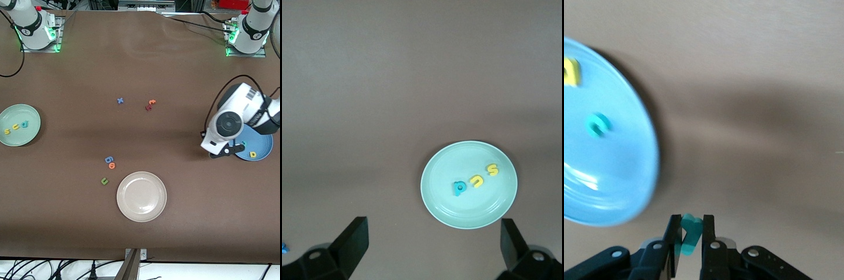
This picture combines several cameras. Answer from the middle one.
The range from the camera to the green plate at x=439, y=198 is 48.4cm.
